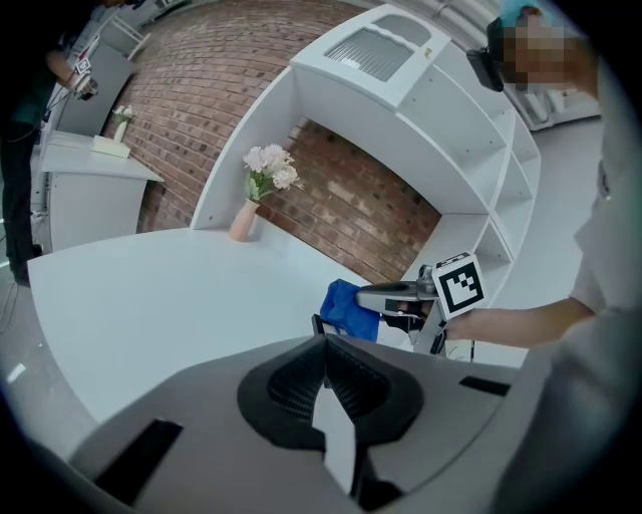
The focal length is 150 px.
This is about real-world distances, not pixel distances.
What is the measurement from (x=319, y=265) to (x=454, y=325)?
1.530 feet

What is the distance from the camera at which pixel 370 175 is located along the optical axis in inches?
22.77

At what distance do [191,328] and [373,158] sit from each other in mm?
759

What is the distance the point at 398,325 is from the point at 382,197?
0.542 meters

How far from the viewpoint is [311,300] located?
38.3 cm

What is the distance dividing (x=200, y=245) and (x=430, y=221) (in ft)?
2.859

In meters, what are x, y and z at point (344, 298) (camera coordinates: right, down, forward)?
(0.033, 0.066, 0.251)

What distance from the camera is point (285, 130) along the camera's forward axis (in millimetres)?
425

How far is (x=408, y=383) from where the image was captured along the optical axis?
47mm

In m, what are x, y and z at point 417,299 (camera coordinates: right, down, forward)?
(0.126, 0.055, 0.186)

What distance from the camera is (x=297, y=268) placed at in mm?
530

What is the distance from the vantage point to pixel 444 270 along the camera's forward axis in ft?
0.526

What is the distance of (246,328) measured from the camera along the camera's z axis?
0.195 m

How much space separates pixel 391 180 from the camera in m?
0.583

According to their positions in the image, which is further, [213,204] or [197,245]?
[213,204]

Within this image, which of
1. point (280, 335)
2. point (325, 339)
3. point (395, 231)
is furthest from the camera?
point (395, 231)

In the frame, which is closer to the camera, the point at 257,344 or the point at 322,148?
the point at 257,344
